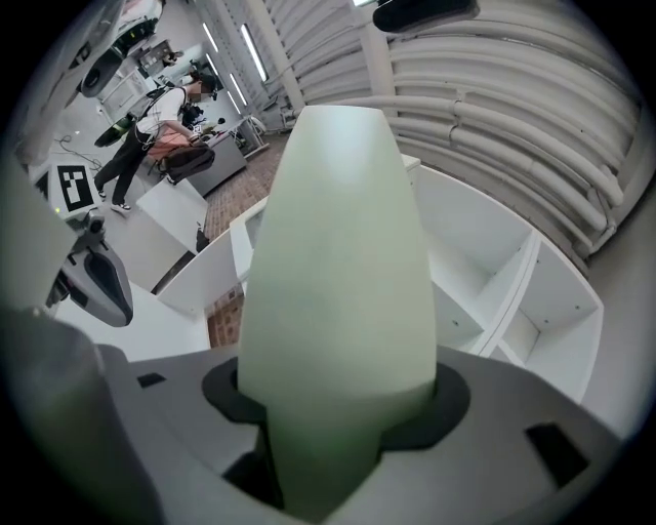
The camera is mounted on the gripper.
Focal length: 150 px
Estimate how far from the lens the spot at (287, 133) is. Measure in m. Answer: 2.67 metres
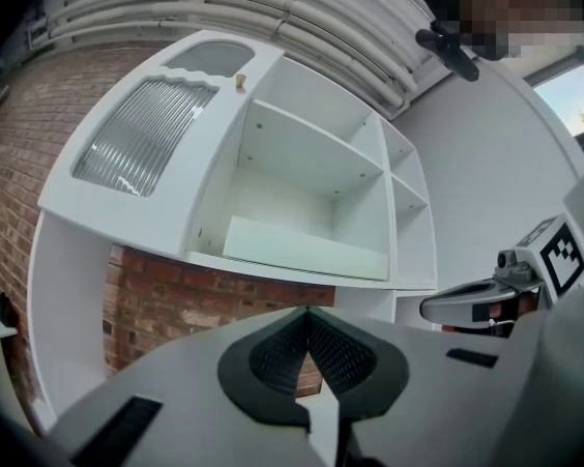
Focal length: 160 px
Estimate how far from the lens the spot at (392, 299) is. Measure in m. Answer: 0.30 metres
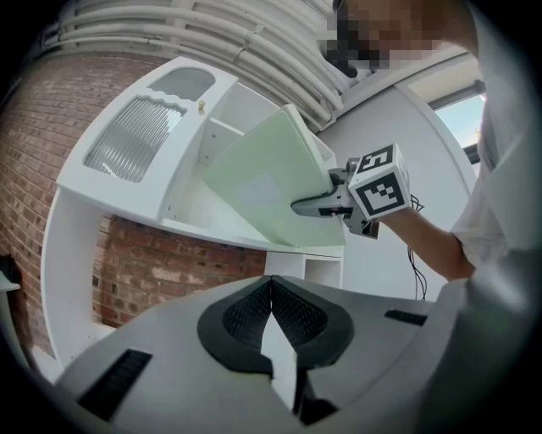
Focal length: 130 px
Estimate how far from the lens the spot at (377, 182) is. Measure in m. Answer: 0.12 metres
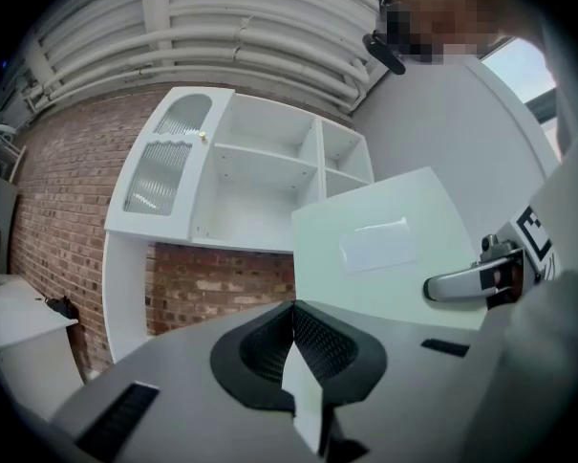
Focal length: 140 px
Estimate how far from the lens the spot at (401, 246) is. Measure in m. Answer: 0.15 metres
